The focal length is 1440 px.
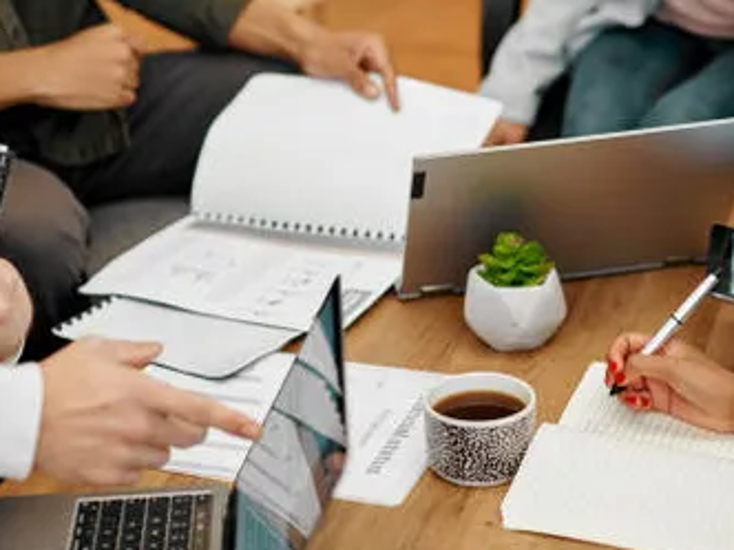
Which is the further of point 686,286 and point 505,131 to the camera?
point 505,131

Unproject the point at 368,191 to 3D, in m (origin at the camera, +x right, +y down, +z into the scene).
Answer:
(0.00, -0.09, 1.55)

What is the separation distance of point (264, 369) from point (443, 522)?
292 mm

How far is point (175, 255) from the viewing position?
1.54m

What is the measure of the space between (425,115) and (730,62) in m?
0.49

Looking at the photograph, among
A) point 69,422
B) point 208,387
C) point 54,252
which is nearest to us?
point 69,422

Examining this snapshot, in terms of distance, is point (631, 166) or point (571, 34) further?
point (571, 34)

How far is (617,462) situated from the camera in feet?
3.70

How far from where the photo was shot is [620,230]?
56.3 inches

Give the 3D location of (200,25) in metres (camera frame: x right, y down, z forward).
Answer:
(-0.23, -0.35, 2.00)

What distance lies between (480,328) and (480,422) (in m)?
0.23

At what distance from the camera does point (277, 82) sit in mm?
1769

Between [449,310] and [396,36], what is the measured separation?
8.36 feet

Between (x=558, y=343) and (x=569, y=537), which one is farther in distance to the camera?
(x=558, y=343)

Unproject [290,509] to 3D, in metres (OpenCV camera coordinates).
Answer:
(-0.05, 0.16, 0.98)

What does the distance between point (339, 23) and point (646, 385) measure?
292 centimetres

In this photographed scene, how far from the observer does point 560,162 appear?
1.36 m

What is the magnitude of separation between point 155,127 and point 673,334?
0.92m

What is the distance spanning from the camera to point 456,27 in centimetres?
391

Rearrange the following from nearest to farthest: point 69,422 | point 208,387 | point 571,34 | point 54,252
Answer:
1. point 69,422
2. point 208,387
3. point 54,252
4. point 571,34

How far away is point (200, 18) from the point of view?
2.00m

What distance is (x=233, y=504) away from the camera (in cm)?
91

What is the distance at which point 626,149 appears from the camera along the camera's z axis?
136 cm
